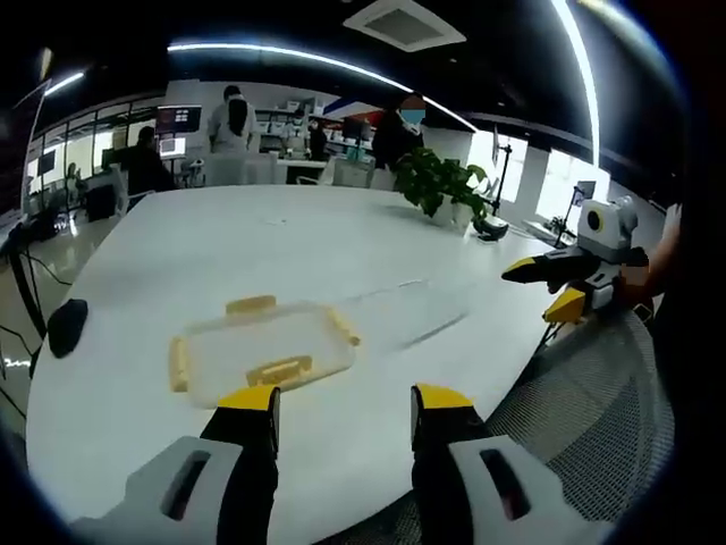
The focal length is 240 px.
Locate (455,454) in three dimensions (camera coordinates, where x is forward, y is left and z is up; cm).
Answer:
(5.0, -2.9, -5.2)

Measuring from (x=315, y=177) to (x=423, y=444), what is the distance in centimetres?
355.2

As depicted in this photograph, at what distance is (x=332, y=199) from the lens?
95.4 centimetres

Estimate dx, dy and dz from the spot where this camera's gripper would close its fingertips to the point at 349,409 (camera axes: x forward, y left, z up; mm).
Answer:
(65, 2, -69)

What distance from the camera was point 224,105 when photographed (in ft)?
5.708

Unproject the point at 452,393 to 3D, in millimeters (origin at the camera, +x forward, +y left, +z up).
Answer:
(92, -43, -53)

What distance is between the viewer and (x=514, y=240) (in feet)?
3.506

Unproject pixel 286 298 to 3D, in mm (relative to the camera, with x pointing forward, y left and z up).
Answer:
(319, 94, -32)

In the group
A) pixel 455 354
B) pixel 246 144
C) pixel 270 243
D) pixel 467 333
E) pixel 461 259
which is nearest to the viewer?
pixel 455 354

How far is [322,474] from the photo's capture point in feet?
0.427

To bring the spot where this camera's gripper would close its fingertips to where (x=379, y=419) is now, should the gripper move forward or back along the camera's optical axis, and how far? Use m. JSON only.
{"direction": "forward", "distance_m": 0.059}

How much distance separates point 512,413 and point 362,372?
0.187 meters

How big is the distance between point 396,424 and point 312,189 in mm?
1113

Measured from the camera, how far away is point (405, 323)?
0.319 meters

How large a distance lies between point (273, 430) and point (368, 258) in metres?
0.425

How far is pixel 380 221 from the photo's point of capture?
0.765 m

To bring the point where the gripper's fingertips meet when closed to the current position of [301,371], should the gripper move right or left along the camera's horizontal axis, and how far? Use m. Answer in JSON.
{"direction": "left", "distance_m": 0.047}

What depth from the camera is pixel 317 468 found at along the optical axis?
134 millimetres

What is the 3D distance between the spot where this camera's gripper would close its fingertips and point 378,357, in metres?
0.139

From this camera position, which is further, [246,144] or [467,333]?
[246,144]

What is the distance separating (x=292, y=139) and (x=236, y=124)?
7.810ft

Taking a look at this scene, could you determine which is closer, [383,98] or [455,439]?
[455,439]

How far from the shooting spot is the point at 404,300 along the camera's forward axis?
0.371 metres

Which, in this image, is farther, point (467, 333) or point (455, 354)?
point (467, 333)

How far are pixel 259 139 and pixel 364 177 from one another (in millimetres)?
1554

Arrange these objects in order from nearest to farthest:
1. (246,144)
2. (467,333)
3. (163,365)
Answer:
1. (163,365)
2. (467,333)
3. (246,144)

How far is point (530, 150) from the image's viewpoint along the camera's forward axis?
161.73 inches
